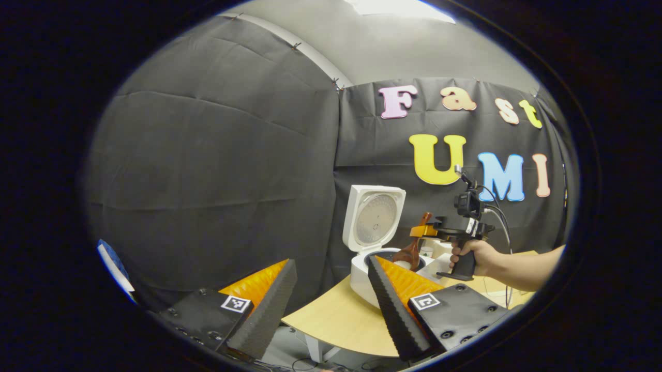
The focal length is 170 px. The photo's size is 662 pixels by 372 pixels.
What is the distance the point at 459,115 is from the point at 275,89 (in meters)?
1.11

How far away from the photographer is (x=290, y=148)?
813 mm

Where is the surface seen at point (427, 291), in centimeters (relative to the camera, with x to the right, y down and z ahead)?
(6.4, 7.8, 7.5)

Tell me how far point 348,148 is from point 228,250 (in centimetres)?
100.0

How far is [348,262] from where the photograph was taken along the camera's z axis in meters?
1.09

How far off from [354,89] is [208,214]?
1.46 m

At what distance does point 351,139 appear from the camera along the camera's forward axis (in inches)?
44.06

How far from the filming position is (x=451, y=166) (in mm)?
762

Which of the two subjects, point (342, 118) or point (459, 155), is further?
point (342, 118)

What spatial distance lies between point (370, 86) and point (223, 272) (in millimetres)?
1681

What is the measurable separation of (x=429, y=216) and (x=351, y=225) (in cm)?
25.6

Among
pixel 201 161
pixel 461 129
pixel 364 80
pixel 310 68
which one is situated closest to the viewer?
pixel 201 161

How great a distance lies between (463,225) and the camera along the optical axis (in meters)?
0.25

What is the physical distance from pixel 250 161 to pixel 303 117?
0.47m

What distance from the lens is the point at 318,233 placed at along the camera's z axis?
1.03 metres

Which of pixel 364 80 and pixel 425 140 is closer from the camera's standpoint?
pixel 425 140

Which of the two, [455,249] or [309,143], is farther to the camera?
[309,143]

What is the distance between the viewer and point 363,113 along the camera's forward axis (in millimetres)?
1103

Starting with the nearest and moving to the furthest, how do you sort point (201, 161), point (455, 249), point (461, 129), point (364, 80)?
point (455, 249) → point (201, 161) → point (461, 129) → point (364, 80)

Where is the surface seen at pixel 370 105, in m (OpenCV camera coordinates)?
(0.292, -0.715, 1.081)

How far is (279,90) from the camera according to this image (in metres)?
0.68

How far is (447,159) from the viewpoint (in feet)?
2.56

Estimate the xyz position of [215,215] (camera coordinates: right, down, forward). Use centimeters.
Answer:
(-42.5, 11.0, 49.0)
